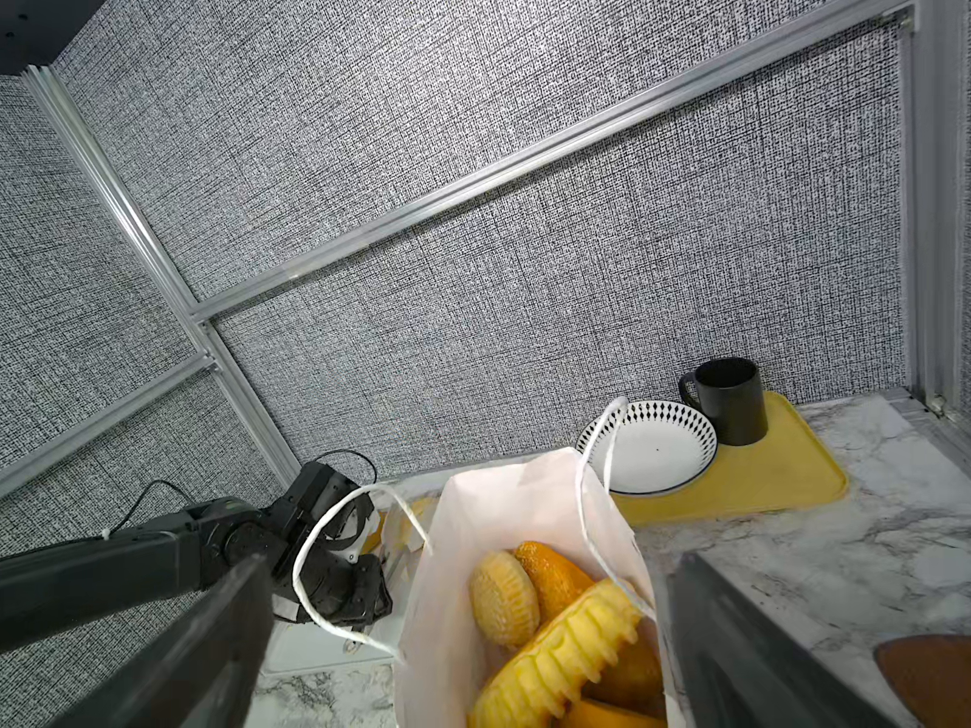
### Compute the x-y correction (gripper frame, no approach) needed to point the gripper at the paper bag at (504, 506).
3.2 centimetres to the right, then 19.6 centimetres down

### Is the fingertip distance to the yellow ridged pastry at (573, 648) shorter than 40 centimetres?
Yes

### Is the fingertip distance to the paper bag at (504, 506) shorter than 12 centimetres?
No

